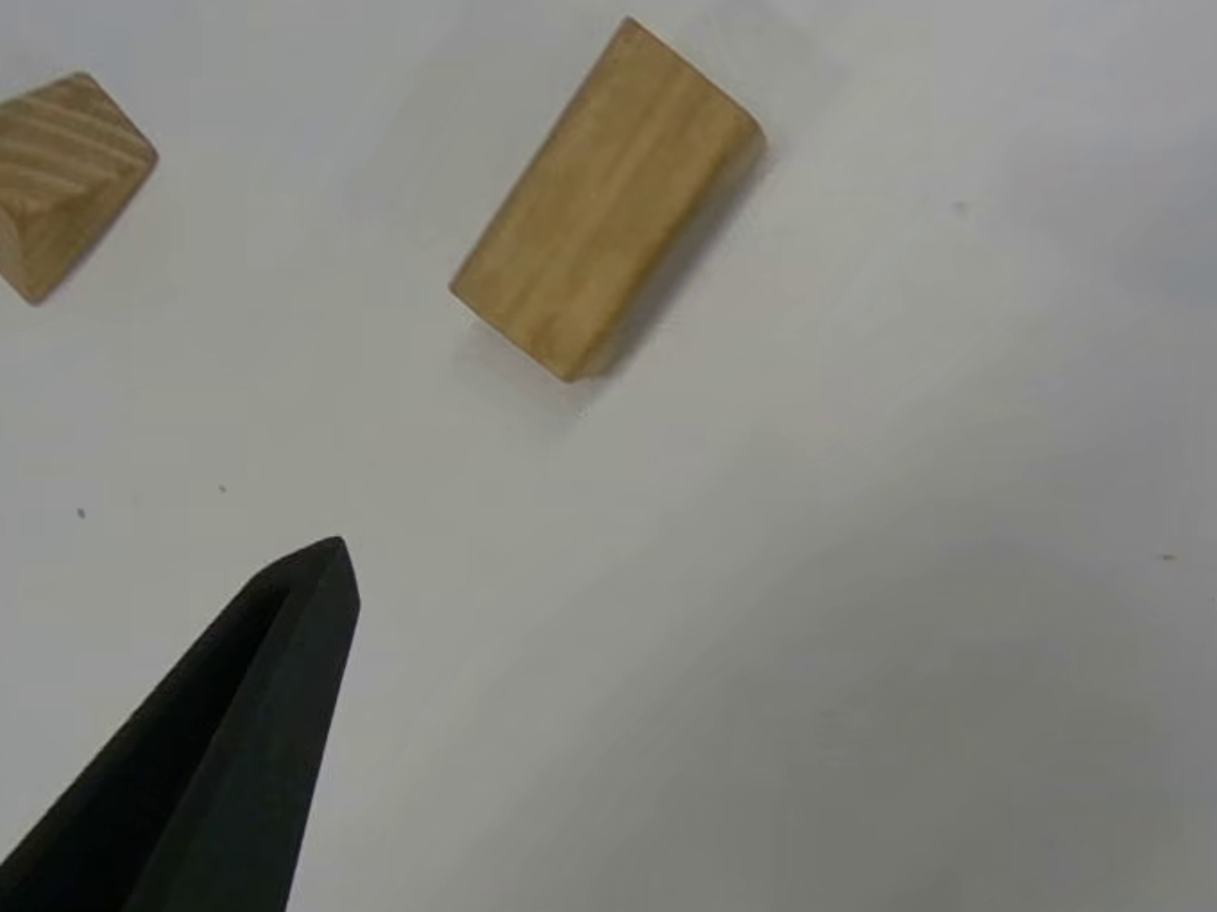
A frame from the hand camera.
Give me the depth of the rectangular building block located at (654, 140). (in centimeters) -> Approx. 20.7 cm.
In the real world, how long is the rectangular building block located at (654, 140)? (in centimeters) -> Approx. 5.9 cm.
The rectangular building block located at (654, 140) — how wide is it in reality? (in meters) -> Approx. 0.029 m.
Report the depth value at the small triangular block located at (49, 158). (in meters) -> Approx. 0.239 m.
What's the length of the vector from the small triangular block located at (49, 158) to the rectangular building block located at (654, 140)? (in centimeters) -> Approx. 13.2 cm.
